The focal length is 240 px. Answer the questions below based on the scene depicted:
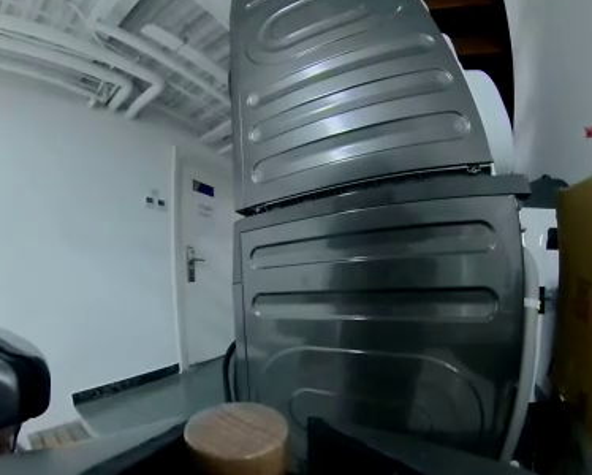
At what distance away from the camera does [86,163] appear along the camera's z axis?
1.353 m

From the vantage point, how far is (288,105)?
0.480 m

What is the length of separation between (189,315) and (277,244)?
71.67 inches

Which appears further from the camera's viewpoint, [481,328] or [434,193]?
[434,193]

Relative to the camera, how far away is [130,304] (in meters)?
1.440

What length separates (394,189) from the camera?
36.9 centimetres

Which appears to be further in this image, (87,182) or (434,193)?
(87,182)

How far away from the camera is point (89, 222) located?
1311 millimetres

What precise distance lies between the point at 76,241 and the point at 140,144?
39.01 inches

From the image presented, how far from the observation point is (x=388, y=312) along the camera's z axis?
0.340m

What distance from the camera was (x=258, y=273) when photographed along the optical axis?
45.6 centimetres

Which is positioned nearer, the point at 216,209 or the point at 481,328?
the point at 481,328

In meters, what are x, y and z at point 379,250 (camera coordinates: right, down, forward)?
(0.128, 0.018, 0.365)

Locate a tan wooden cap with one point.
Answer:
(235, 447)

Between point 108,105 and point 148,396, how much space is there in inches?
87.43

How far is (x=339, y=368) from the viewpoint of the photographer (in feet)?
1.154

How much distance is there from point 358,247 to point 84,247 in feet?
5.646

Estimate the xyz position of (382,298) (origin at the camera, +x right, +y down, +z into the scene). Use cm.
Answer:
(13.3, 8.8, 35.0)
